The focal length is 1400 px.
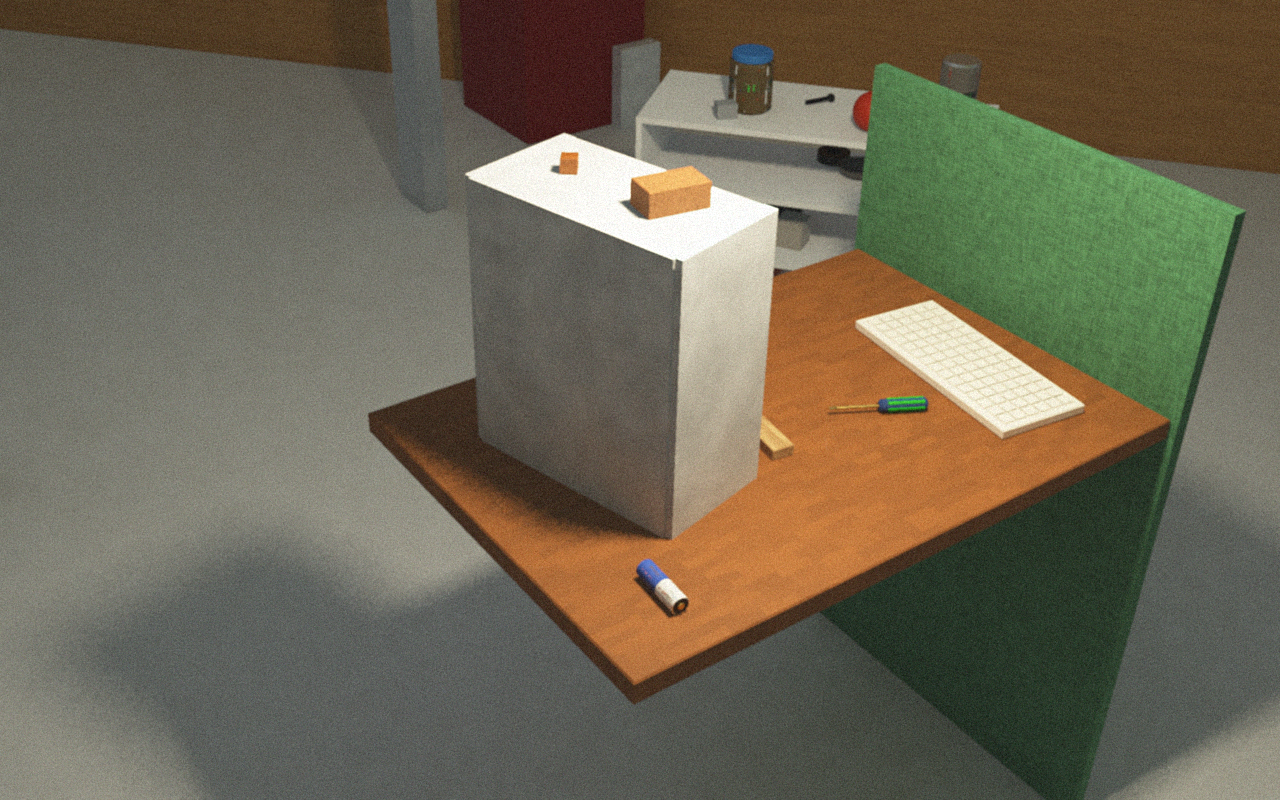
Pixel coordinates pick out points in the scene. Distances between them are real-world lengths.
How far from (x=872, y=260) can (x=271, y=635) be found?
1213mm

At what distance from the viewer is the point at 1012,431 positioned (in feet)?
5.547

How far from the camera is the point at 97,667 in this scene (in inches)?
92.80

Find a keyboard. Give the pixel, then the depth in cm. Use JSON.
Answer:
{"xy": [969, 369], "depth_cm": 179.4}

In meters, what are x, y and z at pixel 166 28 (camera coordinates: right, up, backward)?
(-1.667, 1.308, -4.931)

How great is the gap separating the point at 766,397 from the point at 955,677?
746mm

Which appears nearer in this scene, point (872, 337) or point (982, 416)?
point (982, 416)

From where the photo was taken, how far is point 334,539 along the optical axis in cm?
265.7

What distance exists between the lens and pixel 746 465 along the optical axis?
158.5 cm

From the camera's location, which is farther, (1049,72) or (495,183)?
(1049,72)

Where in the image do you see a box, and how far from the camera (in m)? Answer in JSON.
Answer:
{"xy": [670, 192], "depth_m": 1.400}

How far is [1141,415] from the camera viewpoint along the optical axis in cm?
174.1

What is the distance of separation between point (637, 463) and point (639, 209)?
0.891 feet

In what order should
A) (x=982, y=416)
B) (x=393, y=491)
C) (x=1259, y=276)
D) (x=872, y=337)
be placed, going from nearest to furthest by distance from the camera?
(x=982, y=416)
(x=872, y=337)
(x=393, y=491)
(x=1259, y=276)

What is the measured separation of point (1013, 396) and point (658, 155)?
1.290m

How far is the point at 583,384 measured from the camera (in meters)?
1.500

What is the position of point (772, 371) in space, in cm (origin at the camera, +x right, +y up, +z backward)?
(17.2, 3.7, -181.3)

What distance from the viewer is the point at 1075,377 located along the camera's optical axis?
71.44 inches

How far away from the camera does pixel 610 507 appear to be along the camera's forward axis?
1557 mm
